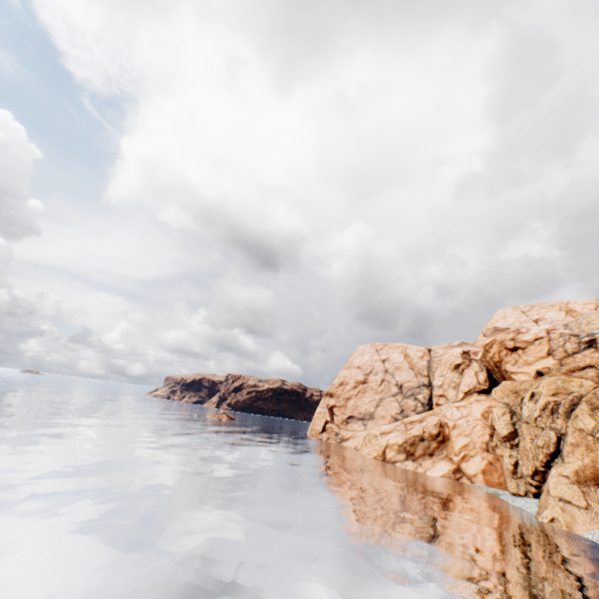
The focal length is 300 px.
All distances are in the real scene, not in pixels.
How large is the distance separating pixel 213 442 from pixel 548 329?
60.7m

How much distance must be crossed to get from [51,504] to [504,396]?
49.2 meters

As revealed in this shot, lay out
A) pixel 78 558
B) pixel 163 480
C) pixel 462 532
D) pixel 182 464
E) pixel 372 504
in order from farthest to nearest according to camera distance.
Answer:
pixel 182 464, pixel 372 504, pixel 163 480, pixel 462 532, pixel 78 558

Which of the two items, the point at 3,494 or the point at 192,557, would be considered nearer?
the point at 192,557

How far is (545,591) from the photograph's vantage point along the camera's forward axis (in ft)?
51.8

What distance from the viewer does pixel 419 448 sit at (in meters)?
48.2

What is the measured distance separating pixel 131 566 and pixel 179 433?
39.9 m

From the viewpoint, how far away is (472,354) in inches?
2522

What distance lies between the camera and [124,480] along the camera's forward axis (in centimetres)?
2362

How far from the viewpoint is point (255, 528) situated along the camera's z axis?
18.4 meters

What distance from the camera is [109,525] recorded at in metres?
16.3

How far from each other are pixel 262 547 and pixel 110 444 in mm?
28157

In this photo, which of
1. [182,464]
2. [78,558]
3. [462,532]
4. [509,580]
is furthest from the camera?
[182,464]

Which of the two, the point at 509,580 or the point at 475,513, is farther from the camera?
the point at 475,513

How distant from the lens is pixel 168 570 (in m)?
13.1

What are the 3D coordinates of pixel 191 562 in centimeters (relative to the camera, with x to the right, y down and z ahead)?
(-503, 1222, 1395)

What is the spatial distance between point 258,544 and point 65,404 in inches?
2868

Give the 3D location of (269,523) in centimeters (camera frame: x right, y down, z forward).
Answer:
(-197, 1450, 1938)

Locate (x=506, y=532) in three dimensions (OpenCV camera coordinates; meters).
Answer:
(16.59, 18.61, 23.97)

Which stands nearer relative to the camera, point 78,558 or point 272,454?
point 78,558

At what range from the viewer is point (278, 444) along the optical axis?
53281 millimetres

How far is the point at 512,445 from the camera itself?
119 ft

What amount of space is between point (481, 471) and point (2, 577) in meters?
49.8
